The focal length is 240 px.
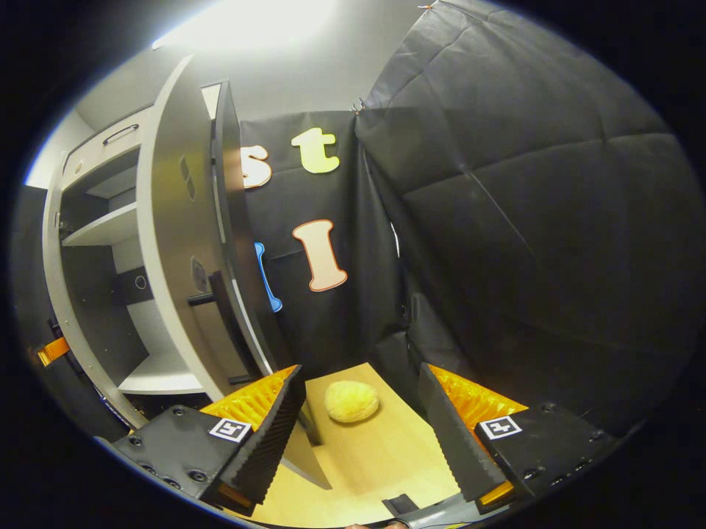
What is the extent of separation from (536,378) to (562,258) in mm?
351

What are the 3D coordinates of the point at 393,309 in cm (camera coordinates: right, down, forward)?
(16.5, 20.8, 93.2)

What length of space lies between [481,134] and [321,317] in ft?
2.844

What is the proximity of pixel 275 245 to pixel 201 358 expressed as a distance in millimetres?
747

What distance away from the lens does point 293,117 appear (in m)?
0.851

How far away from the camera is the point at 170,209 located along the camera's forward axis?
15.1 centimetres

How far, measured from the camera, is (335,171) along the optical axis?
2.998 ft

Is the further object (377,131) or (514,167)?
(377,131)

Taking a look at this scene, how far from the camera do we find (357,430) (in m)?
0.533

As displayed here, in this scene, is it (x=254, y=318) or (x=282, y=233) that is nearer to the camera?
(x=254, y=318)

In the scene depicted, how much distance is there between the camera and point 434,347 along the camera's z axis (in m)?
0.815

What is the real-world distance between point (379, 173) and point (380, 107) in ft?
0.983

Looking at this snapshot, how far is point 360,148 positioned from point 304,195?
1.145 feet

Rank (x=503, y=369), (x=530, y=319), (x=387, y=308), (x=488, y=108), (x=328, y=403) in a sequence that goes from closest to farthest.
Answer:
(x=488, y=108) → (x=530, y=319) → (x=503, y=369) → (x=328, y=403) → (x=387, y=308)

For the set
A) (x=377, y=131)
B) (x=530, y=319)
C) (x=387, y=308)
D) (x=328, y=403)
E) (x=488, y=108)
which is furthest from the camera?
(x=387, y=308)

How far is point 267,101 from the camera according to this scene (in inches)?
32.00

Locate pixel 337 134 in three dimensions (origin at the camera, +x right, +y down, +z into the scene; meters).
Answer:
(-0.076, -0.660, 0.911)

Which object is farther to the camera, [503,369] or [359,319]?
[359,319]

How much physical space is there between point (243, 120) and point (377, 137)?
0.597 metres

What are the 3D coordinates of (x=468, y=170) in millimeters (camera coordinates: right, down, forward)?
(245, -231, 428)

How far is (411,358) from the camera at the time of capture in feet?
3.040

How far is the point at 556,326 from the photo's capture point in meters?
0.320

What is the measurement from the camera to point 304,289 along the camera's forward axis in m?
0.889
